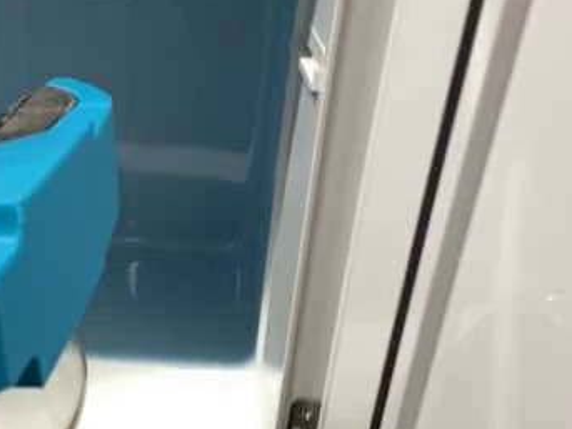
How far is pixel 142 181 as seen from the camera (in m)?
0.43

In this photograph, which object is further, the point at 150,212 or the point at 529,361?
the point at 150,212

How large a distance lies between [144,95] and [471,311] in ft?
0.89

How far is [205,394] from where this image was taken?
1.053ft

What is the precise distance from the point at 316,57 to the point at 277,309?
0.317 ft

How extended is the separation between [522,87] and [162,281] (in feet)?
0.90

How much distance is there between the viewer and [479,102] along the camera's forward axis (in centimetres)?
17.3

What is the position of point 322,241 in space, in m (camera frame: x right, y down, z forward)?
(0.011, 0.008, 0.229)

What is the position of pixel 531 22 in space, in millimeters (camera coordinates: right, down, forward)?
(52, -41, 166)

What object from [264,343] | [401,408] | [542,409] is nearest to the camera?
[542,409]

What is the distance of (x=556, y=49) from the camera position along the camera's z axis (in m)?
0.16

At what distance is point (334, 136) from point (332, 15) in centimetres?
3.3

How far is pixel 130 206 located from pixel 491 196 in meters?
0.29

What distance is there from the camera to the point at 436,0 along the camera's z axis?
18.6cm

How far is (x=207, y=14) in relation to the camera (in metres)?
0.39

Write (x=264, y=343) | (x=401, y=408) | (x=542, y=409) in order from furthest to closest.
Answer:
(x=264, y=343) > (x=401, y=408) > (x=542, y=409)

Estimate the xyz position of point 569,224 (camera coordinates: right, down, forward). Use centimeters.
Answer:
(5.8, 0.2, 15.9)

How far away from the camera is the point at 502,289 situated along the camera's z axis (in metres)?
0.18

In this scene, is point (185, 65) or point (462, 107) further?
point (185, 65)

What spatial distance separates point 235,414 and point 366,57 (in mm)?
171

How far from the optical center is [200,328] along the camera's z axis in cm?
36.8

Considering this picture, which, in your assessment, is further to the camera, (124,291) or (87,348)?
(124,291)

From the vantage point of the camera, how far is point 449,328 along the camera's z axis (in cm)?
19.3
